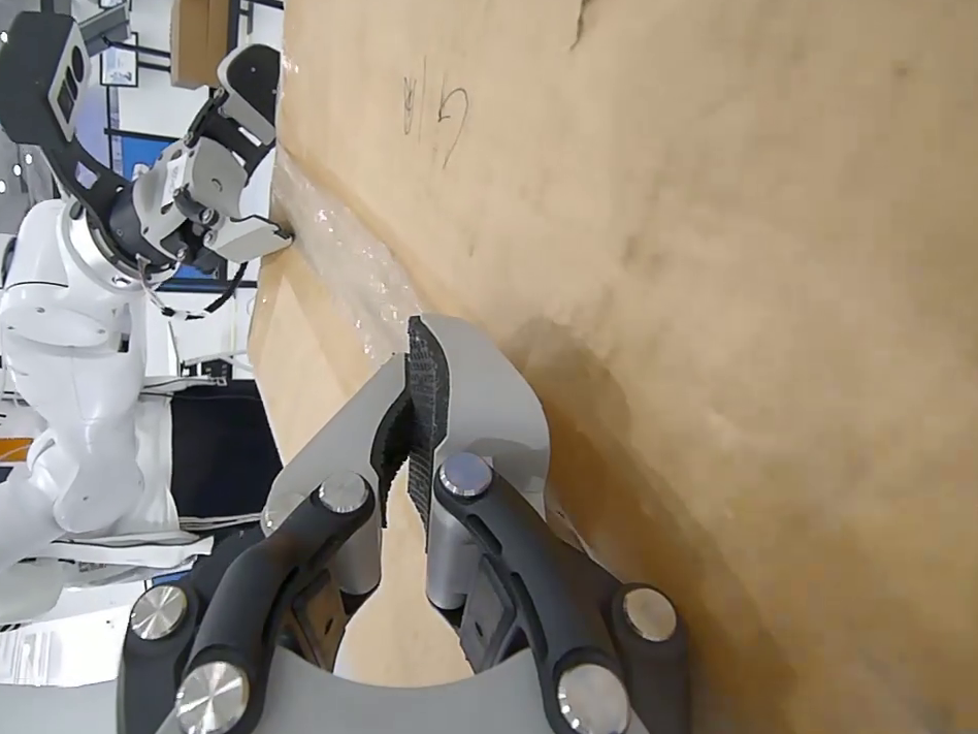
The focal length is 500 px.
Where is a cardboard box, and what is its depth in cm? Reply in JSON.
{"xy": [197, 8], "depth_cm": 108.0}
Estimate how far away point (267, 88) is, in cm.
30.3
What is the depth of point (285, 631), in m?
0.07
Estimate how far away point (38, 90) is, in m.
0.23
